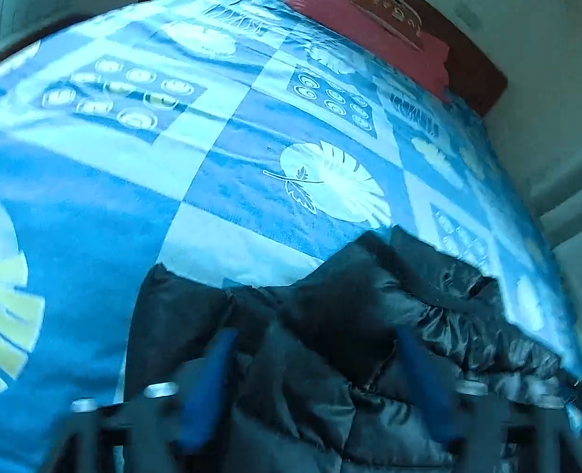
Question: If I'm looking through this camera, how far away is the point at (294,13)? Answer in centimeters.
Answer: Approximately 77.9 centimeters.

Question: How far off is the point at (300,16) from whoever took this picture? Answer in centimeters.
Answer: 77.8 centimeters or so.

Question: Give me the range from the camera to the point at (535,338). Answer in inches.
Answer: 14.7 inches.

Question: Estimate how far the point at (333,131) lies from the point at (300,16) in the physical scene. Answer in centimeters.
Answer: About 75.2 centimeters apart.

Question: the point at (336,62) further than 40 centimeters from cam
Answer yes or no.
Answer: Yes

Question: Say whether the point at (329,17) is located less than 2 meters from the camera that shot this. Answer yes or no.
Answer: Yes

